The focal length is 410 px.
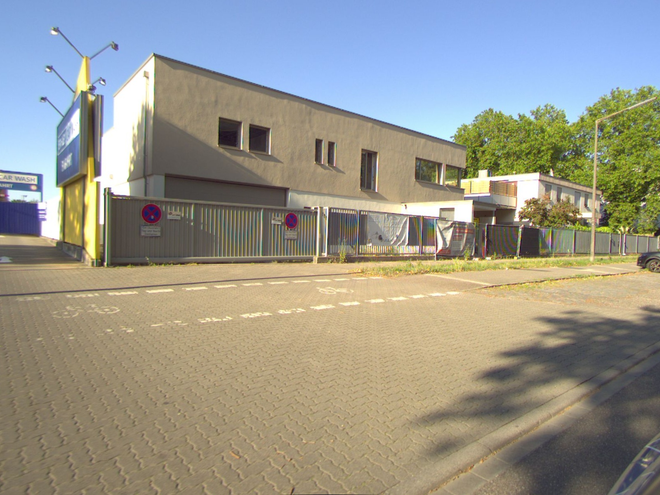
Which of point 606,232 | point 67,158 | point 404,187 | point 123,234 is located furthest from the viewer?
point 606,232

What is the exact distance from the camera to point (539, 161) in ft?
176

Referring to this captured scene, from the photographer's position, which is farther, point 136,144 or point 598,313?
point 136,144

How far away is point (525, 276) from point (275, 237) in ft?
28.5

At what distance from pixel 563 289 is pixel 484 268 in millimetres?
4055

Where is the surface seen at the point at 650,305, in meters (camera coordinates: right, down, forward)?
(7.50, 1.30, 9.59)

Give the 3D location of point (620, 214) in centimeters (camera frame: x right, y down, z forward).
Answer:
(3630, -399, 5119)

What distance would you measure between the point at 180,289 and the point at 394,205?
18681 mm

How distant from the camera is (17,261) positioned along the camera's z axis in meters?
11.4

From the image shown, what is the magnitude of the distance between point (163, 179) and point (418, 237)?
11.5 meters

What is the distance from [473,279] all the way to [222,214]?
8.21 metres

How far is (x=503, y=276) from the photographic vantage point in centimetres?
1333

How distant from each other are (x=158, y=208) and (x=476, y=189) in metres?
31.7

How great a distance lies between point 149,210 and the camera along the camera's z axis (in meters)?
12.2

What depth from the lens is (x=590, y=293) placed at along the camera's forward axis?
10816mm

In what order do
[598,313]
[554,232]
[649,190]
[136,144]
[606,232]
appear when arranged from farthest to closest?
[649,190]
[606,232]
[554,232]
[136,144]
[598,313]

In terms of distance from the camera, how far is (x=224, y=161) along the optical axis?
1820 centimetres

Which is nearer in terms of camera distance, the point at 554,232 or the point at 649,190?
the point at 554,232

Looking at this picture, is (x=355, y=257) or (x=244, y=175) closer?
(x=355, y=257)

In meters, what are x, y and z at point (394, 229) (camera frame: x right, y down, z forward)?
(2.90, -0.78, 18.28)

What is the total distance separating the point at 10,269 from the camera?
9.67 metres

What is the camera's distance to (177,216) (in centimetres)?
1272

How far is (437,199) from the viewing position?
28090mm
